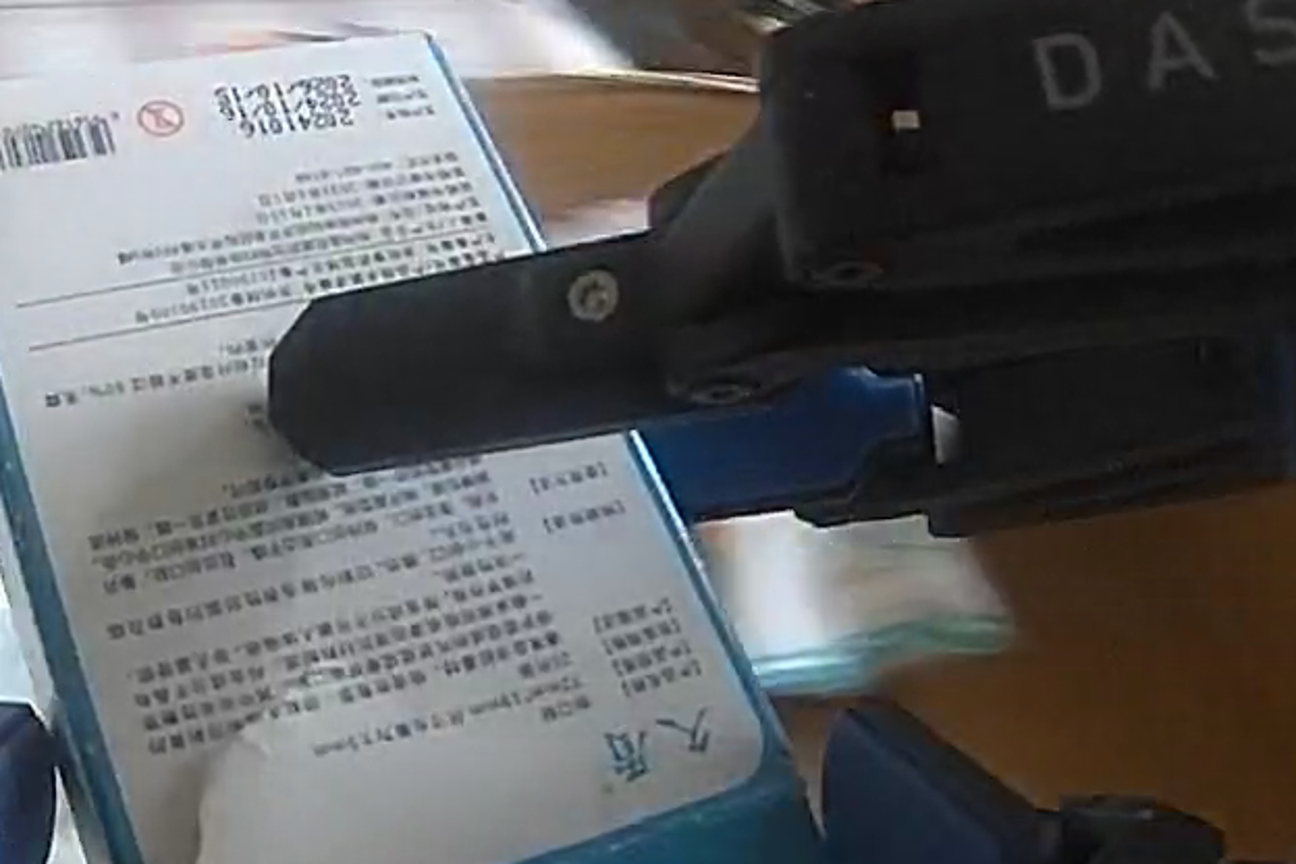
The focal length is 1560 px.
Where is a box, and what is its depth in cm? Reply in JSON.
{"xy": [433, 788], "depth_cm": 13.4}
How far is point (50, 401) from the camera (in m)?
0.145
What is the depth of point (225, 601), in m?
0.139
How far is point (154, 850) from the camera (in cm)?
12.8
